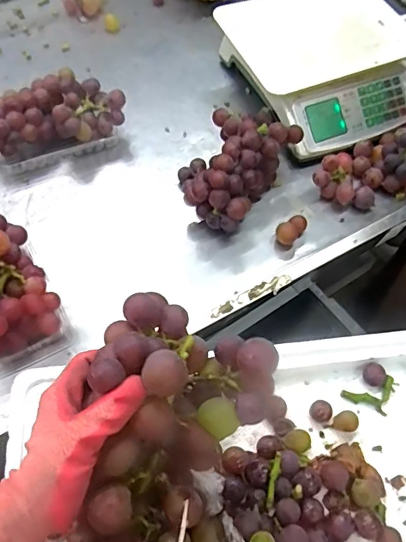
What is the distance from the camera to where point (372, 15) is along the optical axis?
2.463ft

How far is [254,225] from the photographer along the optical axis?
0.66m

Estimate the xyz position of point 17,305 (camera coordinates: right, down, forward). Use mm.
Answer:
(-198, 38, 509)

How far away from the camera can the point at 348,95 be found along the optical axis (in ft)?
2.31

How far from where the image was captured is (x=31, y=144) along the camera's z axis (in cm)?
71.8

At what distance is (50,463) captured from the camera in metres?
0.29

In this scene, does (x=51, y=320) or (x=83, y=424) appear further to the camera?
(x=51, y=320)

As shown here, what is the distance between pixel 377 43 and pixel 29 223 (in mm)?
588

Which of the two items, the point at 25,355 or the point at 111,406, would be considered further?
the point at 25,355

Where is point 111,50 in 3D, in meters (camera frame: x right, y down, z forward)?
(-0.162, -0.392, 0.874)

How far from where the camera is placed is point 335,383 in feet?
1.64

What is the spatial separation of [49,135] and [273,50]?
1.165ft

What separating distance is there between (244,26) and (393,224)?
0.37 m

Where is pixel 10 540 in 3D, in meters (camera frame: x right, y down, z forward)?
(-0.120, 0.168, 0.289)

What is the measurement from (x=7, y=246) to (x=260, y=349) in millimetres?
347

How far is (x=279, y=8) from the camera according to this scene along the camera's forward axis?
2.506 ft

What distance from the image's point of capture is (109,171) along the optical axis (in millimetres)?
718

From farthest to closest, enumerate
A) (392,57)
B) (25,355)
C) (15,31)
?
(15,31)
(392,57)
(25,355)

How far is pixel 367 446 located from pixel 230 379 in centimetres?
22.2

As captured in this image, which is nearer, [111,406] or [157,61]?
[111,406]

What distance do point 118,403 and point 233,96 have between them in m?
0.64

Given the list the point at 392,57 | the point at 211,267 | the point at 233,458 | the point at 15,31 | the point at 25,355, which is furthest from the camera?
the point at 15,31

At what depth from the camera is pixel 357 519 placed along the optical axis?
0.41 m
